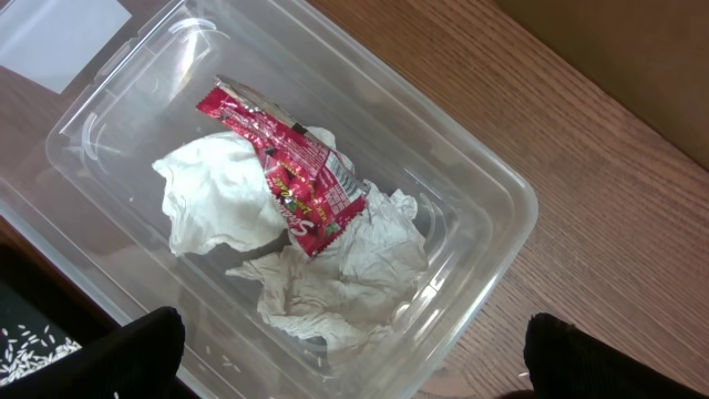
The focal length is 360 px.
Camera view: the red wrapper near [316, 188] left or right of the gripper?

Left, judging by the image.

After a 20 cm push forward along its pointing axis, is the end effector still shy of the red wrapper?

no

